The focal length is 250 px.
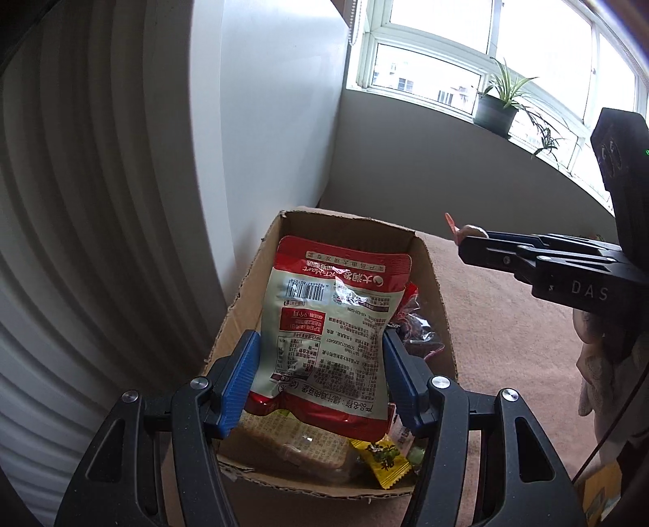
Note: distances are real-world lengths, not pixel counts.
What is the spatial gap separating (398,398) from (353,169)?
2.499 feet

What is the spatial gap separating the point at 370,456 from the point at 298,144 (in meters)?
0.400

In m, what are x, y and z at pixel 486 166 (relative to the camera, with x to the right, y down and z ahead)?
(0.528, -0.326, 0.615)

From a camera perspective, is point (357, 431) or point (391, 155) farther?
point (391, 155)

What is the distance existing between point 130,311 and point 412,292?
317mm

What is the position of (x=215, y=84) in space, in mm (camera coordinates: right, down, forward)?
(-65, -115, 114)

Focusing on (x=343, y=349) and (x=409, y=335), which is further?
(x=409, y=335)

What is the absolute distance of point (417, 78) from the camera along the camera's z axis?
0.936 meters

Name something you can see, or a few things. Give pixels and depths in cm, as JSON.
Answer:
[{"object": "cardboard box", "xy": [243, 300], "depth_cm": 19.0}, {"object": "yellow packet", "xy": [383, 462], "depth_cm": 12.2}]

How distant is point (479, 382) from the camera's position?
20.0 cm

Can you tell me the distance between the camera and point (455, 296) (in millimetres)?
289

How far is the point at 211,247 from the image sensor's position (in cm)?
17.4

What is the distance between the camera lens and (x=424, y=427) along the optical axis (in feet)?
0.201

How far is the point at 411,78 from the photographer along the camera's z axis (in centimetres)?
94.7

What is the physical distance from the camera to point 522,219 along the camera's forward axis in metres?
0.680

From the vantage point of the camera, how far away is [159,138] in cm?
11.5

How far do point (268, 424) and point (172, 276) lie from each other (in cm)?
16.8
